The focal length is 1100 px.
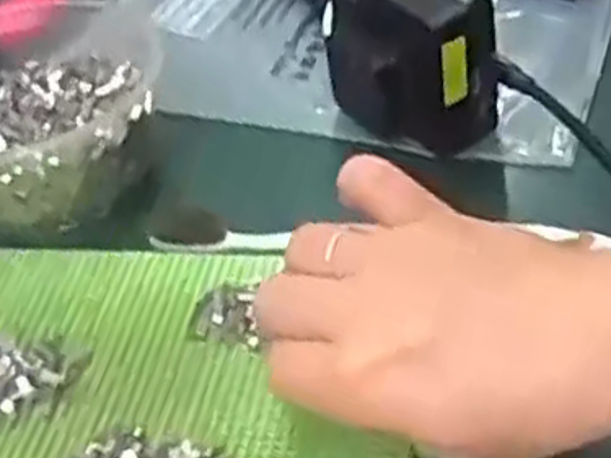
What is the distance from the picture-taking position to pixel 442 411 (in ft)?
1.010

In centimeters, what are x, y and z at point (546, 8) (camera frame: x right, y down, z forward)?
(12.6, -11.5, 56.6)

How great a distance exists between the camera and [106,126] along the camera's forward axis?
47.5 cm

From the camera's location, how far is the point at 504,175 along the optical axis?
47.3 cm

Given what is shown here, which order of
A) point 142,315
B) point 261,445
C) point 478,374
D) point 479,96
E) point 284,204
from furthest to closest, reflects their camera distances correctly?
point 284,204, point 479,96, point 142,315, point 261,445, point 478,374

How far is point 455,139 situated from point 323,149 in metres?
0.064

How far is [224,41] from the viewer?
58.2 centimetres

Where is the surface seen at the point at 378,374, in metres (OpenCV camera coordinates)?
(0.021, 0.041, 0.313)

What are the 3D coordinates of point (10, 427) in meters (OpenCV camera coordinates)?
(-0.100, 0.068, 0.391)

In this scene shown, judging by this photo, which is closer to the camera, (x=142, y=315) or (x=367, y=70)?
(x=142, y=315)

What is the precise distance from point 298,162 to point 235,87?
2.04 inches

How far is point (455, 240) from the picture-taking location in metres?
0.333

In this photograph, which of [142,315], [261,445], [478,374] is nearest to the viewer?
[478,374]

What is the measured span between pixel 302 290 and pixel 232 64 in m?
0.234

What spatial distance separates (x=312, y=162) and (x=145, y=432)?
0.178 metres

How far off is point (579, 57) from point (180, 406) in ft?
0.931

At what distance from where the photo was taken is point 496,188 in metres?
0.474

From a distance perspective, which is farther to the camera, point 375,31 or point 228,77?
point 228,77

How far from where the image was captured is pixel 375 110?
0.493 metres

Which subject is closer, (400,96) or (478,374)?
(478,374)

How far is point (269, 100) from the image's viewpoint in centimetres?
53.3

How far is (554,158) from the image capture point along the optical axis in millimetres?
476
